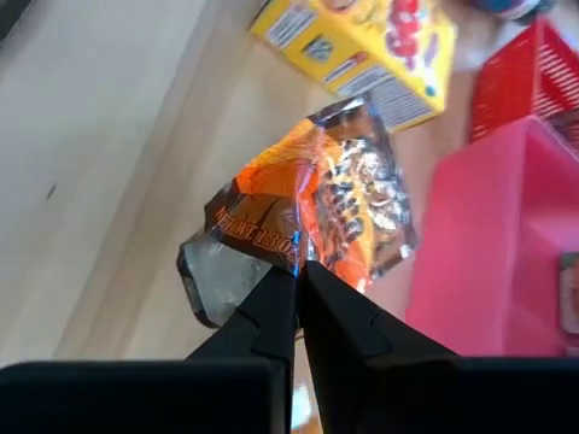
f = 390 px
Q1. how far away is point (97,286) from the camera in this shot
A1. It's roughly 15.9cm from the lens.

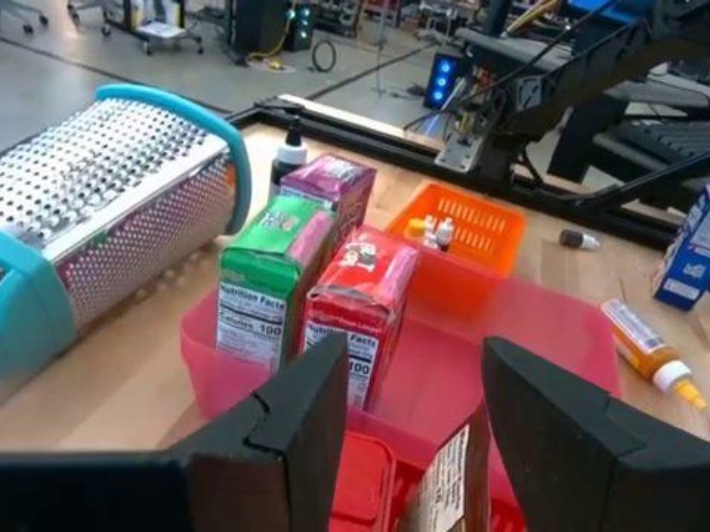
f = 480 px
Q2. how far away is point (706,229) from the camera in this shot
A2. It's roughly 47.5cm from the lens.

